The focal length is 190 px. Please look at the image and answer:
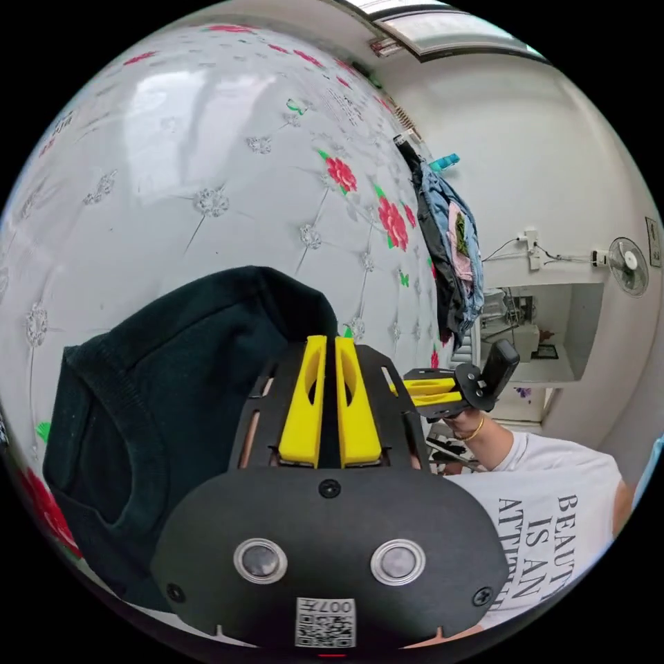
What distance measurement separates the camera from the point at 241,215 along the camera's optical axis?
0.155 metres

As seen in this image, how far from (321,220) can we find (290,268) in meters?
0.095

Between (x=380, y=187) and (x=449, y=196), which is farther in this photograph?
(x=449, y=196)

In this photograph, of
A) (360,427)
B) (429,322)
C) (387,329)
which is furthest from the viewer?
(429,322)

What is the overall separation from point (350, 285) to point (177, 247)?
21.3cm

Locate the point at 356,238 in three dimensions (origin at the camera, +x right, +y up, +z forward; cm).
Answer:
(3.3, 15.8, 28.8)

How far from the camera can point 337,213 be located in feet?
0.848

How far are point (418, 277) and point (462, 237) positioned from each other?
0.360 m

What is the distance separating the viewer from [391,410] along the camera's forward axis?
76mm

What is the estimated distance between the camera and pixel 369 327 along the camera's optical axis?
294 mm

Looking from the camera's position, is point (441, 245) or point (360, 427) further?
point (441, 245)

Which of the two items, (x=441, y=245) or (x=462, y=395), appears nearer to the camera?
(x=462, y=395)

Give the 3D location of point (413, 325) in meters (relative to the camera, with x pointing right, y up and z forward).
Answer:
(0.175, 0.027, 0.418)

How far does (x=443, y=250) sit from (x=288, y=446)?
754mm

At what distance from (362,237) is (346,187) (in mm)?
100

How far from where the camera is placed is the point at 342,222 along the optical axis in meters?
0.265

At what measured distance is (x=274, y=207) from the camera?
0.183 meters

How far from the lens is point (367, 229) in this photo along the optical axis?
31.4 cm

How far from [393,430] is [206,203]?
22.1 centimetres

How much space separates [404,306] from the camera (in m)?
0.388

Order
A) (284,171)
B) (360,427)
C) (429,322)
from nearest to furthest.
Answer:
(360,427) < (284,171) < (429,322)

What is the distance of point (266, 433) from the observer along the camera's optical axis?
0.214 feet

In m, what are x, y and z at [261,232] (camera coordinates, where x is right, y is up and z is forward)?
(-0.075, 0.105, 0.172)
